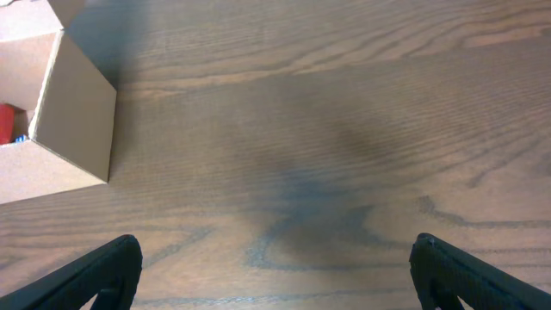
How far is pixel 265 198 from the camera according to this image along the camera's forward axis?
28.5 centimetres

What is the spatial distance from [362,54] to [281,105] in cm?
13.0

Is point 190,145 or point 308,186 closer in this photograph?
point 308,186

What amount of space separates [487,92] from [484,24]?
11.6 cm

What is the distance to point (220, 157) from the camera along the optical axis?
31.1 cm

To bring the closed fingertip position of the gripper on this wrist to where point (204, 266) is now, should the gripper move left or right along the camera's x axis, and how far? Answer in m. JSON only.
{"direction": "left", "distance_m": 0.064}

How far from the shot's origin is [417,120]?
31.1cm

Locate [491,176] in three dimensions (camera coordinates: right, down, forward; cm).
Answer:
(21.8, 2.3, 27.6)

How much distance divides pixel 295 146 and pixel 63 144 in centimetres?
22.3

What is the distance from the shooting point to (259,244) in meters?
0.266

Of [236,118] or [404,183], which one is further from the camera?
[236,118]

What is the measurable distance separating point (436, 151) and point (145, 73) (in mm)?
372

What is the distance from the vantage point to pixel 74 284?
2.55 inches

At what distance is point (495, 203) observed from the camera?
0.264 m

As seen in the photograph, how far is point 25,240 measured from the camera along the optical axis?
286mm

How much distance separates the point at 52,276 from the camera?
6.4 centimetres

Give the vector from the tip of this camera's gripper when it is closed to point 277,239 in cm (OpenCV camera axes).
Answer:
(0.5, 4.7, 17.1)

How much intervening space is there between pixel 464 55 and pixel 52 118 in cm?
45.6

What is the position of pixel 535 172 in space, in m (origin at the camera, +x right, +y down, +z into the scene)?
(0.261, 0.019, 0.274)

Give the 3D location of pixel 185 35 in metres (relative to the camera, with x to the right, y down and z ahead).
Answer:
(-0.128, -0.172, 0.406)

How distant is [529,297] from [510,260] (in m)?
0.245

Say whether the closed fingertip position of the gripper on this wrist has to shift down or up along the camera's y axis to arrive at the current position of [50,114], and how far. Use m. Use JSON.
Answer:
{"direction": "up", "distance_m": 0.069}

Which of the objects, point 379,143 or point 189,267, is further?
point 379,143

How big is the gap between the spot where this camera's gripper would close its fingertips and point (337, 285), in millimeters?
179

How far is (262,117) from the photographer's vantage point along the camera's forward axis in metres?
0.330
